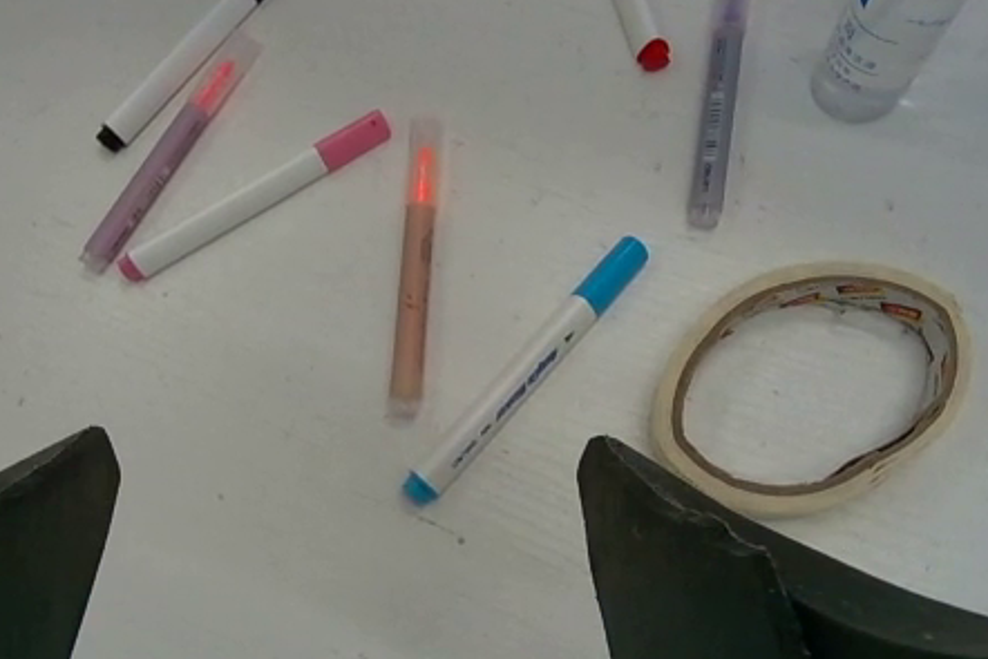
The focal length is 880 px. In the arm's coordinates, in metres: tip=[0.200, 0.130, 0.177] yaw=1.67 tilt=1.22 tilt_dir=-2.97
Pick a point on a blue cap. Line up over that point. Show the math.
Blue cap: pixel (629, 255)
Spot straight below the gripper: (456, 558)
Offset right in the picture: about 0.066 m
Offset up in the picture: about 0.104 m
Picture right, in the arm's axes = (cos(yaw), sin(yaw)) = (cos(1.67), sin(1.67)) = (-0.099, 0.995)
Picture up, in the arm's axes = (-sin(yaw), cos(yaw)) = (-0.995, -0.099)
Move = offset right * picture right + offset up * picture up = 0.066 * (-0.099, 0.995) + 0.104 * (-0.995, -0.099) = (-0.110, 0.055) m
Target = tip + move = (0.200, 0.130) + (-0.110, 0.055) = (0.090, 0.185) m
Distance to move = sqrt((-0.110)^2 + 0.055^2) = 0.123 m
Already lined up (within 0.02 m)? 0.123 >= 0.02, so no
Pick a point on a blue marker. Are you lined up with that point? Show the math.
Blue marker: pixel (593, 298)
Spot straight below the gripper: (456, 558)
Offset right in the picture: about 0.052 m
Offset up in the picture: about 0.089 m
Picture right, in the arm's axes = (cos(yaw), sin(yaw)) = (cos(1.67), sin(1.67)) = (-0.099, 0.995)
Picture up, in the arm's axes = (-sin(yaw), cos(yaw)) = (-0.995, -0.099)
Move = offset right * picture right + offset up * picture up = 0.052 * (-0.099, 0.995) + 0.089 * (-0.995, -0.099) = (-0.094, 0.043) m
Target = tip + move = (0.200, 0.130) + (-0.094, 0.043) = (0.106, 0.173) m
Distance to move = sqrt((-0.094)^2 + 0.043^2) = 0.103 m
Lined up (within 0.02 m)? 0.103 >= 0.02, so no
